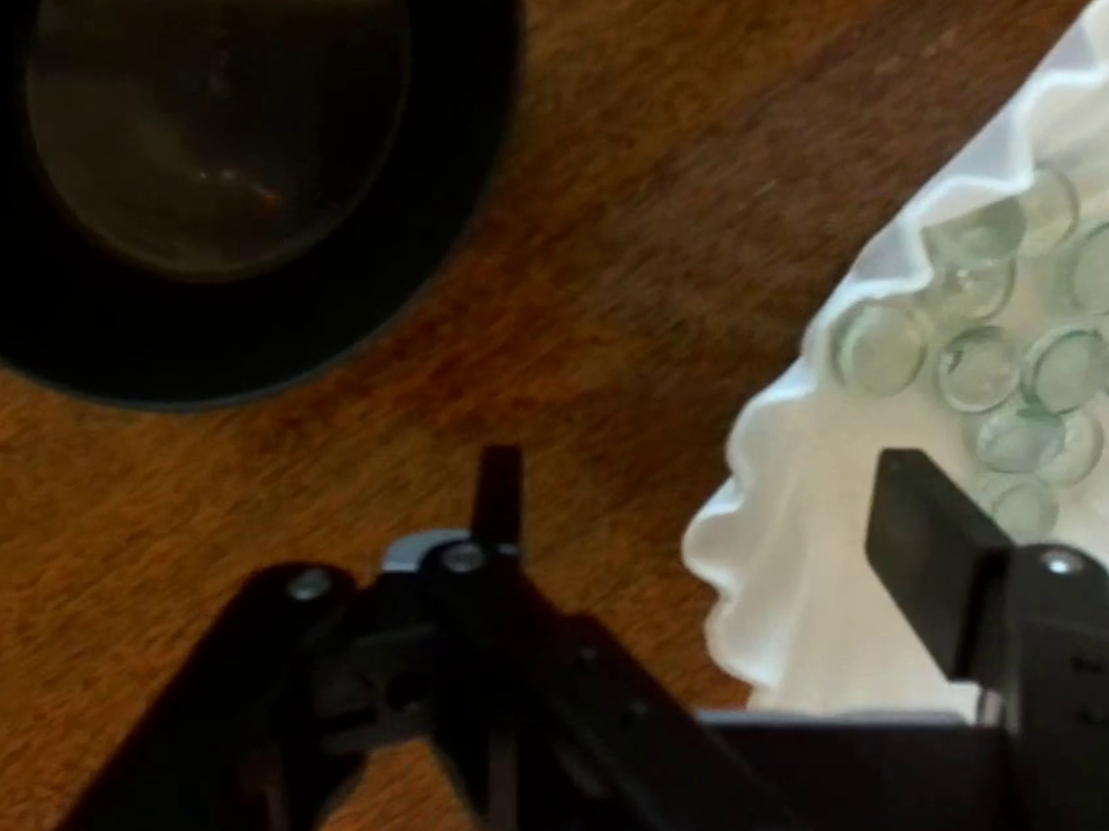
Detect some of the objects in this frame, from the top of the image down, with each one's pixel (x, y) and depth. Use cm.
- clear glass bead: [1050, 206]; 19.7 cm
- clear glass bead: [994, 233]; 19.6 cm
- clear glass bead: [977, 293]; 20.0 cm
- clear glass bead: [878, 348]; 19.9 cm
- clear glass bead: [1063, 369]; 20.9 cm
- clear glass bead: [978, 369]; 20.5 cm
- clear glass bead: [1017, 436]; 21.2 cm
- clear glass bead: [1082, 447]; 21.8 cm

